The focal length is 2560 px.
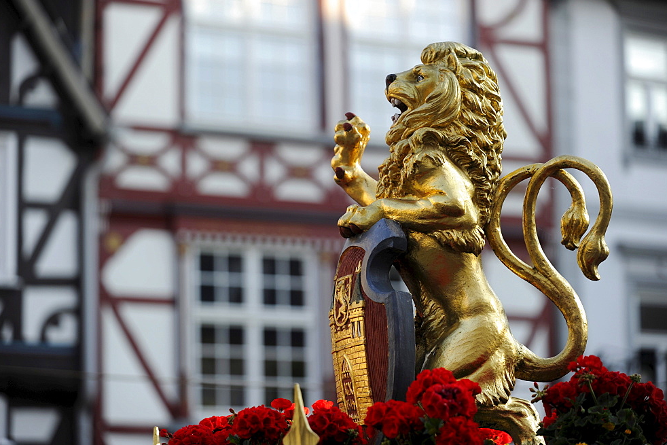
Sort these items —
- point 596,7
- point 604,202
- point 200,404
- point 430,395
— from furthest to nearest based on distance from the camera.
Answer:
point 596,7, point 200,404, point 604,202, point 430,395

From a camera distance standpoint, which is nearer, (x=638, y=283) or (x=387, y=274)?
(x=387, y=274)

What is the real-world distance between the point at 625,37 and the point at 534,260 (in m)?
21.5

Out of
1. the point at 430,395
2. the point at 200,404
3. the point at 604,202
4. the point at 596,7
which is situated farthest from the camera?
the point at 596,7

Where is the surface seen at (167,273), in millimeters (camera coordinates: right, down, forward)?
(-1600, 491, 24670)

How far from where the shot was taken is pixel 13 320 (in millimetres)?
22997

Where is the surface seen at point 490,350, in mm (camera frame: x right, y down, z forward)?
(467, 381, 7645)

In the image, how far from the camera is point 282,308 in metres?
25.4

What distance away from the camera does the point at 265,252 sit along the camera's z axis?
25.6 metres

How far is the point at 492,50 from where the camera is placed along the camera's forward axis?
2825 centimetres

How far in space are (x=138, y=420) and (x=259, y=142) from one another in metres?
3.66

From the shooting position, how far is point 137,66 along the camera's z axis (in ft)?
82.8

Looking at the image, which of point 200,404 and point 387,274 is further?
point 200,404

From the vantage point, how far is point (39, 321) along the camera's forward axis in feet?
76.4

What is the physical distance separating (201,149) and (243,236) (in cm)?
96

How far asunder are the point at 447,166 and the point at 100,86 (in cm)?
1728

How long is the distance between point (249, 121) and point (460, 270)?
18.5 metres

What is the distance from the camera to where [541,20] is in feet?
94.8

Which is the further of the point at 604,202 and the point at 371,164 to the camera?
the point at 371,164

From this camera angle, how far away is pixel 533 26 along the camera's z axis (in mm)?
28799

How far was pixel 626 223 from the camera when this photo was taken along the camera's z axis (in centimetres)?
2832

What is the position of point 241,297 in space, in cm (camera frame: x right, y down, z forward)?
(-90, 73, 2517)

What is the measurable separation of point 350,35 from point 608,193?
63.2ft
